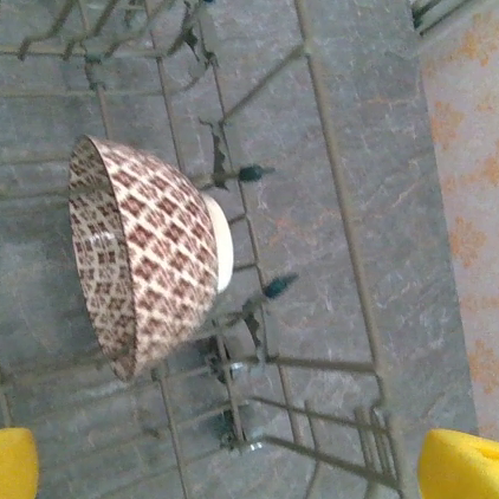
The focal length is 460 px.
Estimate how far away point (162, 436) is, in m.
0.312
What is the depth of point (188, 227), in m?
0.196
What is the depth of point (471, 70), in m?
0.506
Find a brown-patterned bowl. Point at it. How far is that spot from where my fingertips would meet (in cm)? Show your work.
Where the fingertips would meet: pixel (230, 451), depth: about 9.3 cm
Brown-patterned bowl: pixel (143, 234), depth: about 18.0 cm
Ahead = object depth - fingertip depth = 18.0 - 9.3 = 8.7 cm
Right of the fingertips: about -3.3 cm
Down from the fingertips: about -5.2 cm
Distance = sqrt(ahead^2 + right^2 + down^2) = sqrt(8.7^2 + (-3.3)^2 + (-5.2)^2) = 10.7 cm
